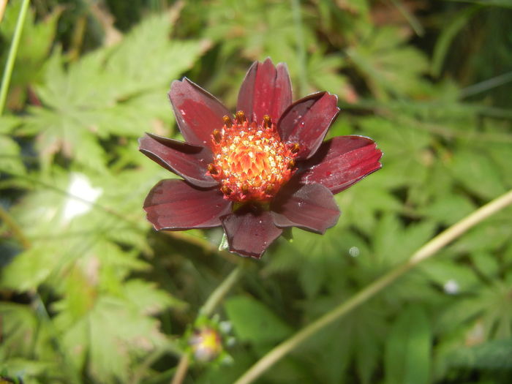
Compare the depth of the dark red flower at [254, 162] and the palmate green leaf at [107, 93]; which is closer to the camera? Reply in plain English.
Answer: The closer one is the dark red flower.
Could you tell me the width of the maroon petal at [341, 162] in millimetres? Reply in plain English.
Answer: Maybe 8 mm.
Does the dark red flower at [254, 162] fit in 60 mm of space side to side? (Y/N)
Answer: Y
